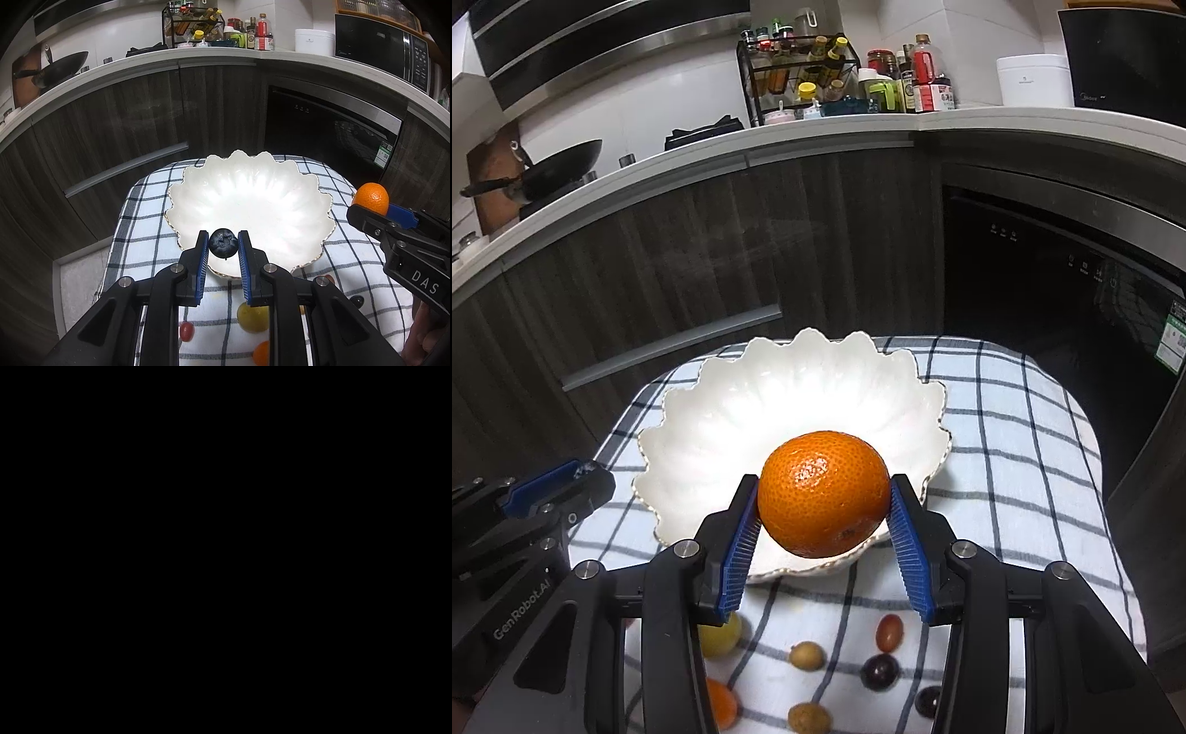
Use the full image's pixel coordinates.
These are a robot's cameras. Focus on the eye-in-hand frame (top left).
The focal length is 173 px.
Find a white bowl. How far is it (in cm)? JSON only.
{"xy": [309, 196], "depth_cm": 31.2}
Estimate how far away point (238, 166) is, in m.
0.383
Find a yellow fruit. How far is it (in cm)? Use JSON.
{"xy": [252, 316], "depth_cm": 16.1}
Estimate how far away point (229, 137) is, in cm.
80.5
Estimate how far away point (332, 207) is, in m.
0.333
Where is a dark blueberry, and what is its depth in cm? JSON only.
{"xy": [223, 243], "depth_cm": 11.5}
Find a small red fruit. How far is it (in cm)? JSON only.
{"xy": [186, 331], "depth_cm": 16.6}
